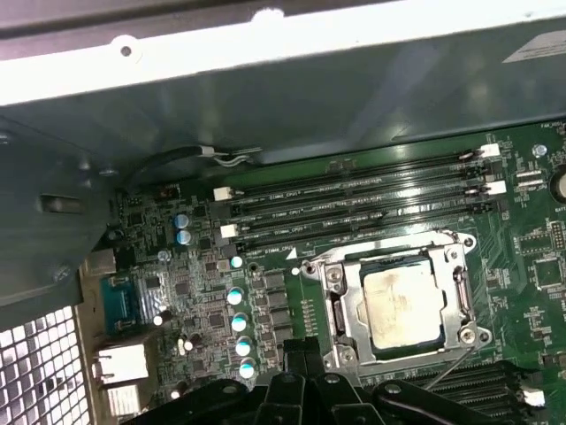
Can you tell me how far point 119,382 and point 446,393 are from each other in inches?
7.01

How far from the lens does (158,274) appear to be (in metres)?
0.202

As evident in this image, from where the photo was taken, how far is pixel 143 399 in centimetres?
17.9

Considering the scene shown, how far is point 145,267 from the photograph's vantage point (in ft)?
0.662

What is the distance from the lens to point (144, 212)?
20.3 centimetres

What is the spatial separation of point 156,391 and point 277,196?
132 millimetres

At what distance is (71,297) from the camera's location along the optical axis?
0.536 feet

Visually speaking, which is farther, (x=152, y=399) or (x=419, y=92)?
(x=152, y=399)

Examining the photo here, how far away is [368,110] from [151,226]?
0.452ft

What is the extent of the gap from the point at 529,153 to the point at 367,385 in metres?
0.166

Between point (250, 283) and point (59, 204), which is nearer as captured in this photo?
point (59, 204)

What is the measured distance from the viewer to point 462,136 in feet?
0.669

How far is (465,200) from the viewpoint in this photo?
0.202 meters

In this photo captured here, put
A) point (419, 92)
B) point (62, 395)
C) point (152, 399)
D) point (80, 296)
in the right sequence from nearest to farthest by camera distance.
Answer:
point (419, 92) < point (62, 395) < point (80, 296) < point (152, 399)

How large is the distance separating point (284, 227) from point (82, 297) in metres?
0.109

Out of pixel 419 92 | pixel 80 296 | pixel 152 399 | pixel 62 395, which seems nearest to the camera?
pixel 419 92

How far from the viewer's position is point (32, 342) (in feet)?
0.446

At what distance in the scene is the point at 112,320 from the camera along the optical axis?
190 mm

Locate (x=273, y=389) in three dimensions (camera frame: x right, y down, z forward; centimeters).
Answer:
(-0.2, 4.9, 9.9)

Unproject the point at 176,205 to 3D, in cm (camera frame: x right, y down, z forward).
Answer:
(-6.1, -0.6, 20.3)

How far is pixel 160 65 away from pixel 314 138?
0.354 feet

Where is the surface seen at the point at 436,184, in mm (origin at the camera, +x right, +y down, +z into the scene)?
(90, -18, 203)
